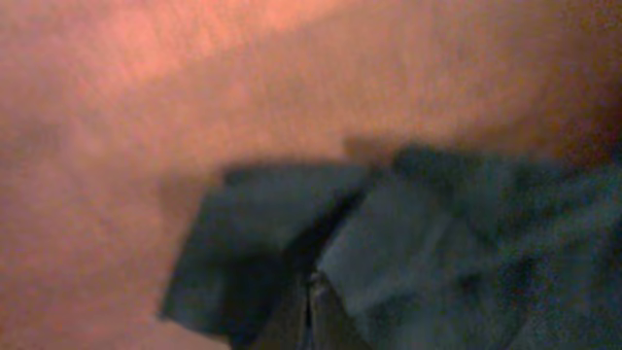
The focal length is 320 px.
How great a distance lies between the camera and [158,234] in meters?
0.116

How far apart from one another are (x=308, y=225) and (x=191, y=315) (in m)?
0.052

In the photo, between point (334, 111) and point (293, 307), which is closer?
point (293, 307)

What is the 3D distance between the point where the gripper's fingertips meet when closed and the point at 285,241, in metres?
0.026

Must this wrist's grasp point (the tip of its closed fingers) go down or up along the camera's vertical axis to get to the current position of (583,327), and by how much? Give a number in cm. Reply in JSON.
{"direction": "down", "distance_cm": 2.4}

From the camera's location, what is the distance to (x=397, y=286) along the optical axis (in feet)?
0.391

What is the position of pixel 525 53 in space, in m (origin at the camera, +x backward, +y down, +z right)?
(-0.134, -0.052, 0.091)

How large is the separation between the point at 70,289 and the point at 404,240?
4.83 inches

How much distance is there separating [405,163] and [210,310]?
0.091m

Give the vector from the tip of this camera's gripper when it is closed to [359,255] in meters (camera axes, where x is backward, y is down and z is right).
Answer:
(-0.022, -0.004, 0.018)

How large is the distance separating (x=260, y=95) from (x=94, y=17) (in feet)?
0.264

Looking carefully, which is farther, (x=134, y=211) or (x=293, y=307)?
(x=134, y=211)

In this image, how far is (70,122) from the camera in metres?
0.124

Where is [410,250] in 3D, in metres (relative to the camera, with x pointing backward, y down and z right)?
(-0.120, 0.029, 0.038)

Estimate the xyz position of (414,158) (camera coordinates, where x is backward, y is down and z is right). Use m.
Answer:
(-0.124, -0.007, 0.040)

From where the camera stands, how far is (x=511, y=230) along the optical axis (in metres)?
0.123

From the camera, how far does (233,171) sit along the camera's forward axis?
121 millimetres

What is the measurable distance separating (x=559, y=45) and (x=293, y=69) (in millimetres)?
115

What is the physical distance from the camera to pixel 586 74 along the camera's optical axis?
5.22 inches

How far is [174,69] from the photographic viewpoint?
12.9cm

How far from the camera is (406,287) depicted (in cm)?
12.0

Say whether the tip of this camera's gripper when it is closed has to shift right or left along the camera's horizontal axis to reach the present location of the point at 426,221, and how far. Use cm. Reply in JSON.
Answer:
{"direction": "right", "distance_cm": 4.5}

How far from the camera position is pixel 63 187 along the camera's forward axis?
11.9 centimetres

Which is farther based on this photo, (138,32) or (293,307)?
(138,32)

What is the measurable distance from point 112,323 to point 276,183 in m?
0.075
